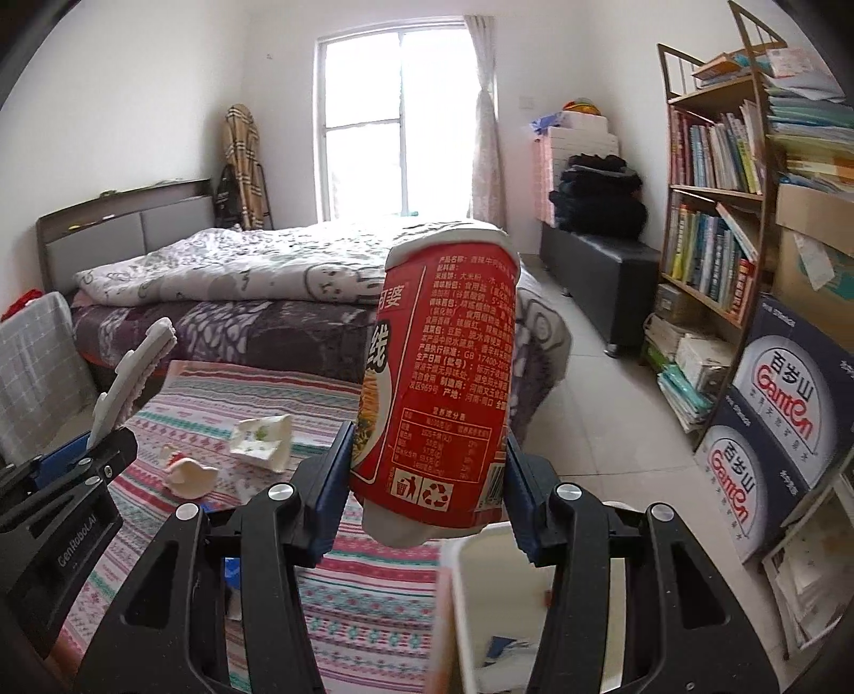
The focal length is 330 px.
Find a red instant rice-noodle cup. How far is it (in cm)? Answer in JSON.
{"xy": [437, 373], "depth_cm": 8.9}
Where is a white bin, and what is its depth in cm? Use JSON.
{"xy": [480, 603], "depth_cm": 26.3}
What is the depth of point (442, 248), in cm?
9.7
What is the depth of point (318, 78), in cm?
191.8
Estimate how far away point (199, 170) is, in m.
1.762
